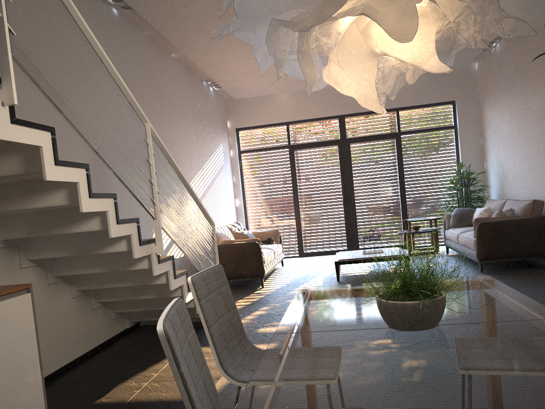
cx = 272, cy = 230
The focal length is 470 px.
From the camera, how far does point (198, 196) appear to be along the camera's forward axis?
25.3 ft

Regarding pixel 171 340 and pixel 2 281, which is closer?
pixel 171 340

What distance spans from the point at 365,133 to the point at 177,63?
4345mm

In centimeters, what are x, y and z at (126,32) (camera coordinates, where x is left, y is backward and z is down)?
(171, -555, -233)

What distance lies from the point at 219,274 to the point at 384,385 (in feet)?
4.19

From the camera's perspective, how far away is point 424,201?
979cm

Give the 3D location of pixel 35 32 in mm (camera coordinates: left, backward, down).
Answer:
(1155, -2301, -967)

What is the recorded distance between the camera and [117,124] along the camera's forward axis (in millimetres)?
3063

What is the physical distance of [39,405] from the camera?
2.58 metres

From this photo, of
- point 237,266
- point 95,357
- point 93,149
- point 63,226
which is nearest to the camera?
point 93,149

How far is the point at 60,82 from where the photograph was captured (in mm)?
2466

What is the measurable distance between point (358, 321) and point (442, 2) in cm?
111

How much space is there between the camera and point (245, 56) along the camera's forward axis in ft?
23.0

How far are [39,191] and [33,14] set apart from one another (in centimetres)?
97

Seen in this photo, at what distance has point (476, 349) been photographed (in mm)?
1360

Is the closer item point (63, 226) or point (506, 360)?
point (506, 360)

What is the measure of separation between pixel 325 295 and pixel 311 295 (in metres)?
0.07

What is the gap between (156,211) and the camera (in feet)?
11.7

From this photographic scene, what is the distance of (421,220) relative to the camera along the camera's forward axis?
891 cm

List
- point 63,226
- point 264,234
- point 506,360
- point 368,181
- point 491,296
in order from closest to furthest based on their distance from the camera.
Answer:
point 506,360
point 491,296
point 63,226
point 264,234
point 368,181

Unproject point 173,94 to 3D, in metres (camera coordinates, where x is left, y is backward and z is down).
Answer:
(1.46, -6.95, -2.00)

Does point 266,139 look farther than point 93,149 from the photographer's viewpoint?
Yes

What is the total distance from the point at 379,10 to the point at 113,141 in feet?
6.90
